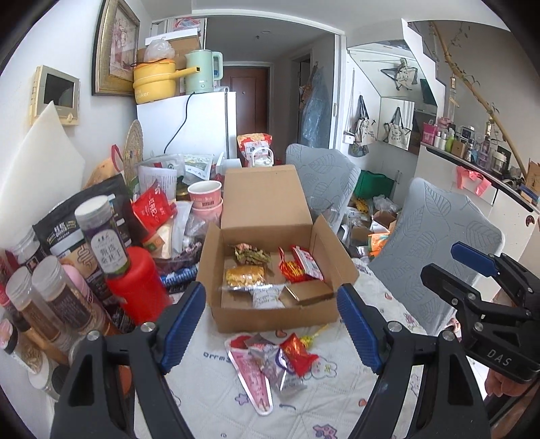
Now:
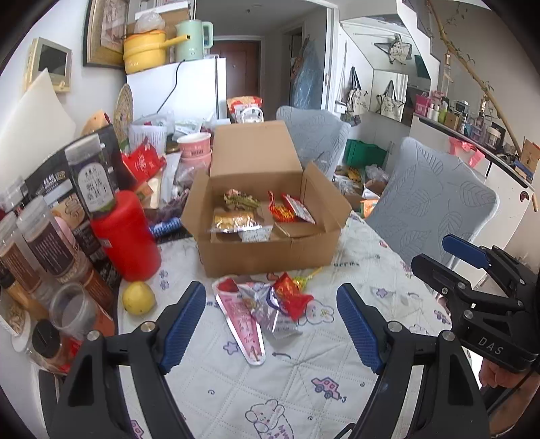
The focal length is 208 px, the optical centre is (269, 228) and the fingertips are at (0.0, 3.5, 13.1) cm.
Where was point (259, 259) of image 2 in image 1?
[268, 321]
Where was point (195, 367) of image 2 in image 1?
[209, 414]
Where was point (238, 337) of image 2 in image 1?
[249, 390]
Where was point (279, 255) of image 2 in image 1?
[288, 317]
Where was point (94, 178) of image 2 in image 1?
[107, 244]
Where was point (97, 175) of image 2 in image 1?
[110, 241]
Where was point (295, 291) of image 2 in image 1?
[302, 351]
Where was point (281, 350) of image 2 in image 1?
[287, 402]
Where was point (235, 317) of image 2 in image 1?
[246, 373]
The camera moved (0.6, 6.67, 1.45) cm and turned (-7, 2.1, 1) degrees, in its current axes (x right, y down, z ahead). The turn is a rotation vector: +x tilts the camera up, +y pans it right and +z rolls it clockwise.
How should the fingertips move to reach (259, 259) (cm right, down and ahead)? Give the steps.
Match in image 1: (268, 321)
Lens distortion: too large to triangulate
Estimated depth: about 33.0 cm
Right of the camera = (x - centre x) * depth / focal length = (259 - 269) * 33.0 / 208 = -1.6 cm
Down from the camera = (y - centre y) * depth / focal length = (259 - 228) * 33.0 / 208 = 4.9 cm
From the fingertips = (right, down, depth) - fingertips = (-1.6, 4.9, 33.0) - (0.0, 3.5, 13.1) = (-1.6, 1.4, 19.9) cm
Is that point where the fingertips would close? no
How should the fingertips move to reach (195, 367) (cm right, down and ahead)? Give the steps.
Match in image 1: (209, 414)
Lens distortion: too large to triangulate
Estimated depth: about 22.6 cm
Right of the camera: about -10.1 cm
Down from the camera: about 19.1 cm
From the fingertips = (right, down, depth) - fingertips = (-10.1, 19.1, 22.6) - (0.0, 3.5, 13.1) = (-10.1, 15.6, 9.5) cm
Is that point where the fingertips would close? no
